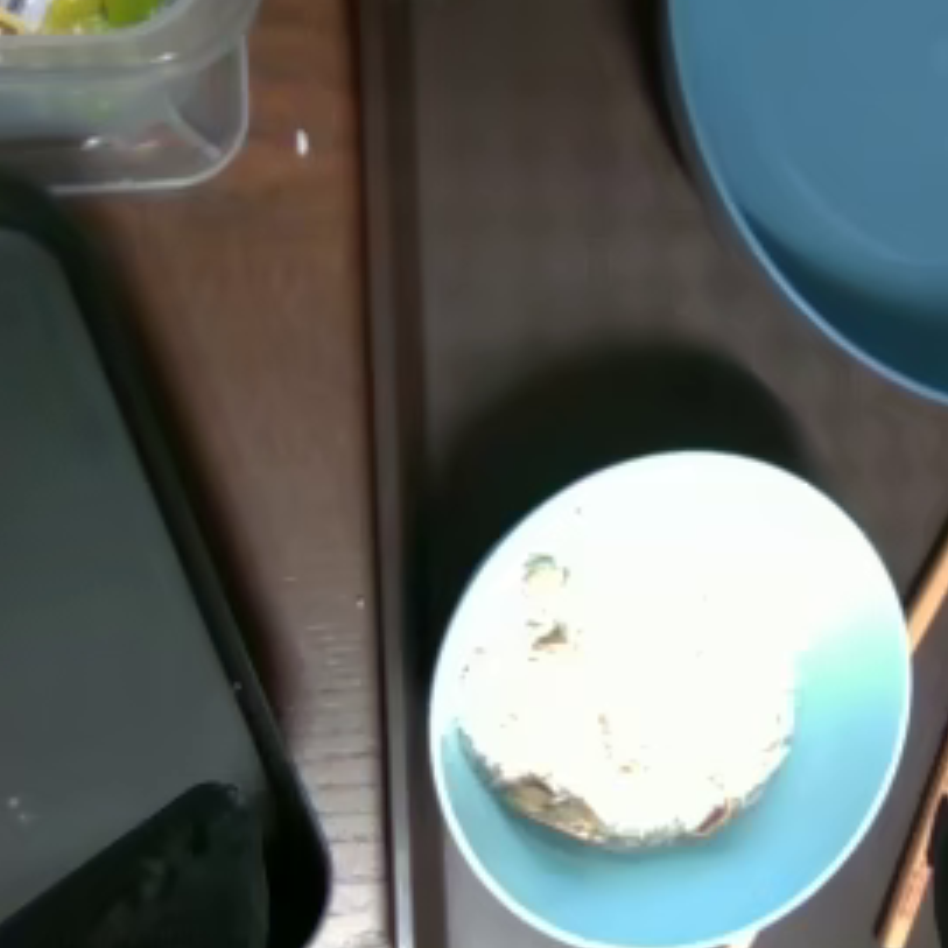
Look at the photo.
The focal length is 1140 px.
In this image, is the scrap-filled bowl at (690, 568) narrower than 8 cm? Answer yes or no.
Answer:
No
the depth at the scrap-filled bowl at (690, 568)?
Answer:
The camera is 29.8 cm from the scrap-filled bowl at (690, 568).
